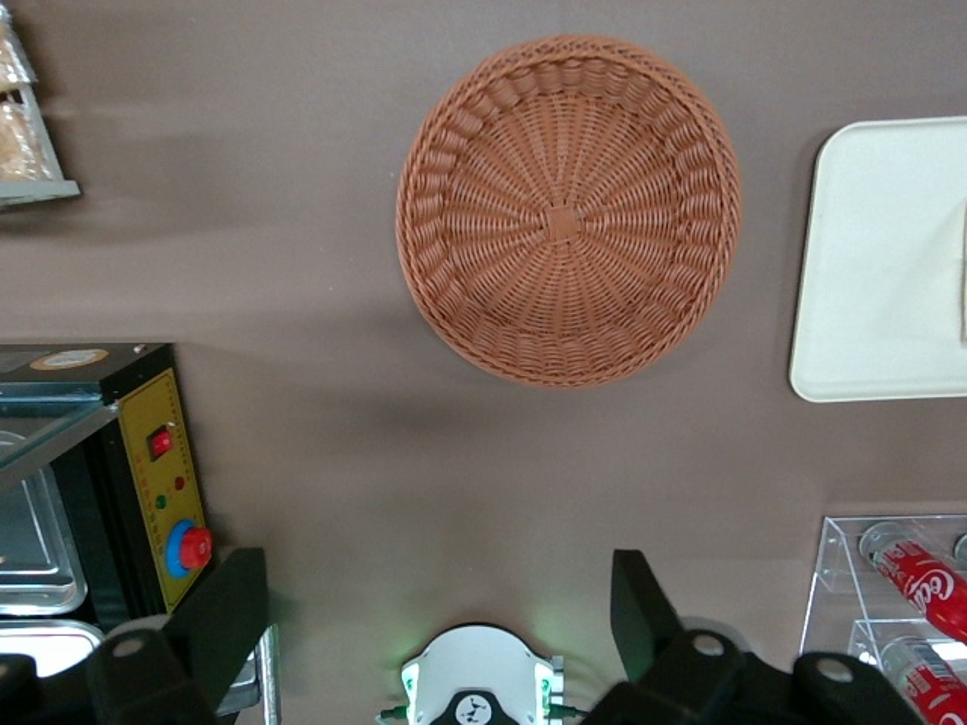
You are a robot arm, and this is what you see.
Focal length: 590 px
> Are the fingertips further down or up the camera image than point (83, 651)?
Up
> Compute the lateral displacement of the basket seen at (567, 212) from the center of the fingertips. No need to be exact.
Right by 9 cm
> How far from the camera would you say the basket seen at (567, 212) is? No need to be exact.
54 cm
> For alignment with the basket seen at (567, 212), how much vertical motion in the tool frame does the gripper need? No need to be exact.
Up by 13 cm
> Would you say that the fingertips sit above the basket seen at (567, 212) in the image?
No
